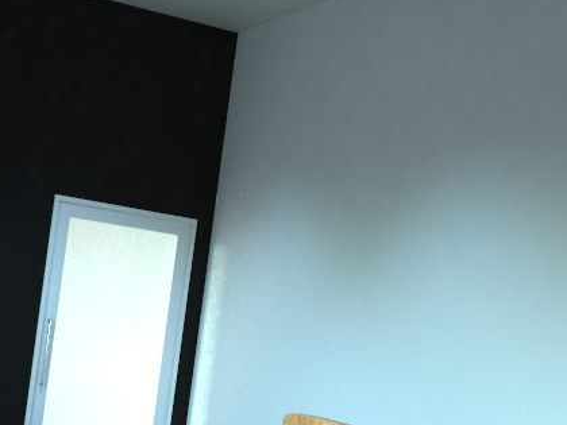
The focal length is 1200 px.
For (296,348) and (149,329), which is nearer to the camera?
(296,348)

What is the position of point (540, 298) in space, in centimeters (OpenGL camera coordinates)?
(130, -44, -613)

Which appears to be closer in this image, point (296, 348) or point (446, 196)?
point (446, 196)

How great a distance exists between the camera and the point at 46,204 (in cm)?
902

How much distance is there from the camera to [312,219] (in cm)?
829

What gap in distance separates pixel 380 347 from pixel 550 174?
165 cm

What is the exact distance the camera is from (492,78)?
681 cm

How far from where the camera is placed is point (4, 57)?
8.91 m

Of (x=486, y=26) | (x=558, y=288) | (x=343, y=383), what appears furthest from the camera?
(x=343, y=383)

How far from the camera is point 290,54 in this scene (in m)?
8.98

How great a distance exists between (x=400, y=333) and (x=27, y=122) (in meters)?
3.49

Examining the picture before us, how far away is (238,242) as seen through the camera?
9.23 m

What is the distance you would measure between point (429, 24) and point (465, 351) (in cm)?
208

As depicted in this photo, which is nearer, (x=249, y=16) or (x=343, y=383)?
(x=343, y=383)

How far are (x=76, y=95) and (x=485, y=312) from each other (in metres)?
4.04

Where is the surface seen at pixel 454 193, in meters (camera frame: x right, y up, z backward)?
(0.97, 0.10, -6.93)

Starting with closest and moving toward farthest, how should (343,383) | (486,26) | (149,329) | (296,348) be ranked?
(486,26)
(343,383)
(296,348)
(149,329)

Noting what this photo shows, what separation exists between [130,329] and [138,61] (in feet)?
6.88

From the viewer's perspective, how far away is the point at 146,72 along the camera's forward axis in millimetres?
9454

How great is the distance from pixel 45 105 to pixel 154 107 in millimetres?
892

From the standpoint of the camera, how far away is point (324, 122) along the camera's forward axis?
837cm

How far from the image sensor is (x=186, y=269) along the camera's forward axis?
9544 mm

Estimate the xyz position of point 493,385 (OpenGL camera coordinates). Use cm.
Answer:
(110, -91, -632)
